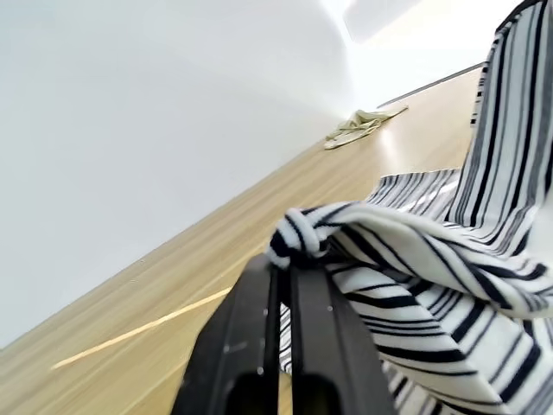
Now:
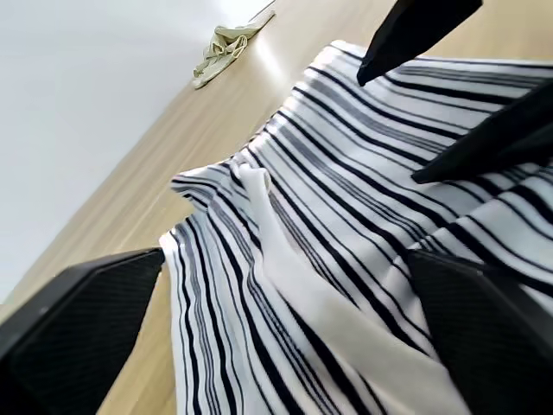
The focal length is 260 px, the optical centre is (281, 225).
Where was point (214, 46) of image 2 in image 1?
[352, 122]
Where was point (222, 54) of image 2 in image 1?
[356, 128]
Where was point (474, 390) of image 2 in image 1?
on the gripper
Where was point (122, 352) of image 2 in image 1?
on the gripper
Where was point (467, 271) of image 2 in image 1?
on the gripper
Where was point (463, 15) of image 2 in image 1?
out of view
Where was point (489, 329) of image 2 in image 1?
on the gripper
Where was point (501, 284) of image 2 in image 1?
on the gripper
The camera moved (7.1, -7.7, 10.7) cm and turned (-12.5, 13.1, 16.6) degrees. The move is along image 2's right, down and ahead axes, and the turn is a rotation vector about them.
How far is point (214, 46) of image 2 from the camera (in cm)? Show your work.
Same point in image 1: (352, 122)
Lens distortion: small
Corrected for the turn = (352, 122) rotated by (12.5, -13.1, -16.6) degrees = (252, 43)
Shift in x = 252 − 214 = 38 px
Pixels from centre = 252 − 281 = -29 px
Depth = (focal length × move right − pixels from centre × move ahead) ÷ shift = (260 × 7.1 − (-29) × 10.7) ÷ 38 = (1846 − (-310.3)) ÷ 38 = 2156.3 ÷ 38 = 56.7 cm
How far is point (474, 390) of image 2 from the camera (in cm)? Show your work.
Same point in image 1: it moves with the camera, so can't triangulate
Depth ≈ 6.2 cm
